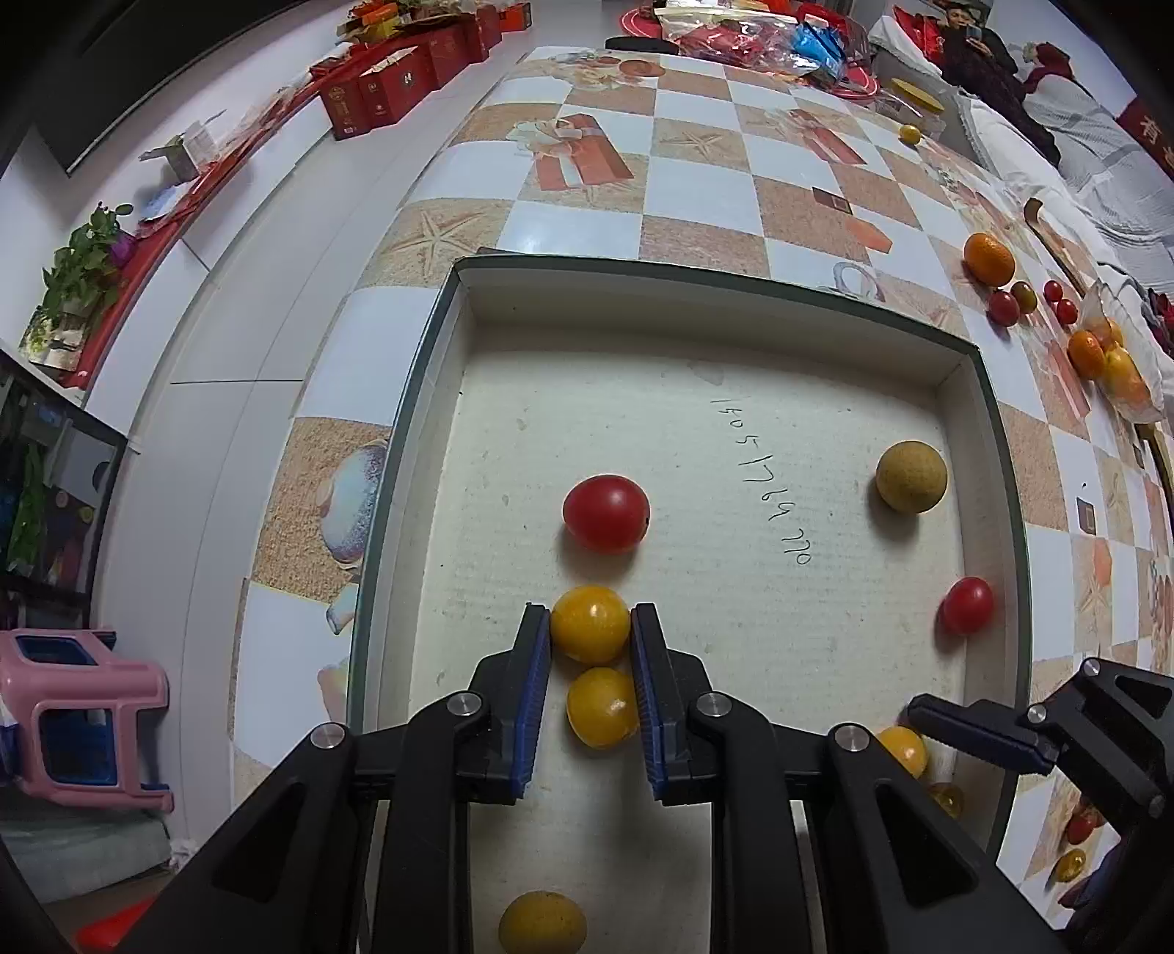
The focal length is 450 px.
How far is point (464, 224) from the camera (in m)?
0.18
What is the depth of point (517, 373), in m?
0.15
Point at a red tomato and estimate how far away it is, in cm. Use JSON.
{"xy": [605, 511], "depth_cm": 12.0}
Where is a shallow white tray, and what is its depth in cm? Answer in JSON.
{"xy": [556, 372], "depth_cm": 15.5}
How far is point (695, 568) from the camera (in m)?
0.13
